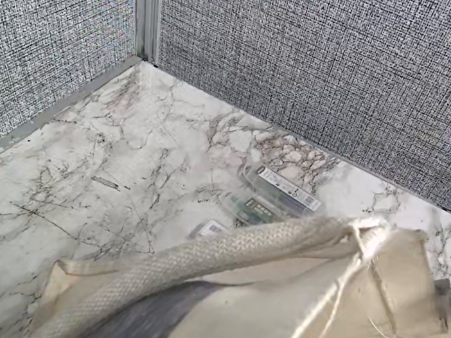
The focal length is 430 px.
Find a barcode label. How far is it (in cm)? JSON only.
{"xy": [268, 175], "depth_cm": 68.3}
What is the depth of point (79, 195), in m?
0.58
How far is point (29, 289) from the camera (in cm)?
47.7
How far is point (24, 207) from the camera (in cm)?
54.6
